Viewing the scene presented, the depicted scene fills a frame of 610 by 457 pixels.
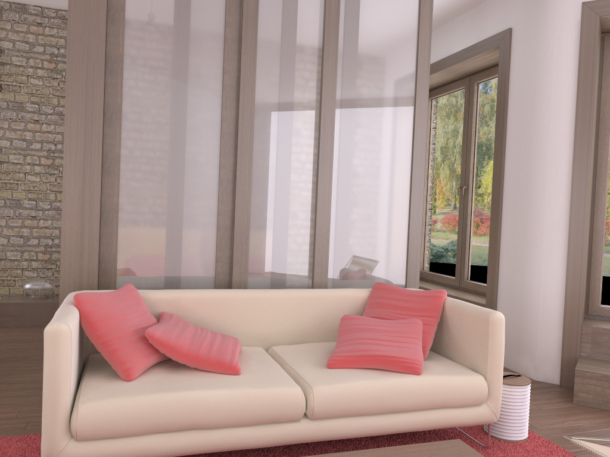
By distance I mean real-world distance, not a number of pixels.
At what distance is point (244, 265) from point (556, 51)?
9.44 feet

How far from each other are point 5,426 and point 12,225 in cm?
314

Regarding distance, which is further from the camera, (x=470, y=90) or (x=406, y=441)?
(x=470, y=90)

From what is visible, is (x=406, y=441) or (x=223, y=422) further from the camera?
(x=406, y=441)

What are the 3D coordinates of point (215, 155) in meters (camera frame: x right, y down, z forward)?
(-0.57, -0.47, 3.37)

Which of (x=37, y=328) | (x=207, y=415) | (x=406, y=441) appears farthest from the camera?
(x=37, y=328)

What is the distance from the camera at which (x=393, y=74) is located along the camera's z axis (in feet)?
12.0

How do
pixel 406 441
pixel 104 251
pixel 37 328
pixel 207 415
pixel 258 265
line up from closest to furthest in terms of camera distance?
1. pixel 207 415
2. pixel 406 441
3. pixel 104 251
4. pixel 258 265
5. pixel 37 328

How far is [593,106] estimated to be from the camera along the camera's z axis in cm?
389

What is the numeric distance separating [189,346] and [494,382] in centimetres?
157

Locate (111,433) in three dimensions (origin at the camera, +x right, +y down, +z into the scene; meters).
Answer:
(-0.78, 0.83, 2.14)

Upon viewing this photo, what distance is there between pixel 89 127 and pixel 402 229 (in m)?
2.13

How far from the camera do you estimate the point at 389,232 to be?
3685 millimetres

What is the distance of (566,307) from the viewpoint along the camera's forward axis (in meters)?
3.98

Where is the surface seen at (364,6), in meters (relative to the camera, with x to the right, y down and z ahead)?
(0.40, -1.50, 3.55)

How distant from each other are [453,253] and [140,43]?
393 centimetres

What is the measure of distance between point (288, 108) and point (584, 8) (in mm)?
2381

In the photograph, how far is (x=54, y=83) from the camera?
18.1 feet

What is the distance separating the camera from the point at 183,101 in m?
3.29

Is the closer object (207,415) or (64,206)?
(207,415)

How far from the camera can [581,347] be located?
395 cm

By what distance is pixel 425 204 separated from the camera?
635 centimetres

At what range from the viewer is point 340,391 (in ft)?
8.04
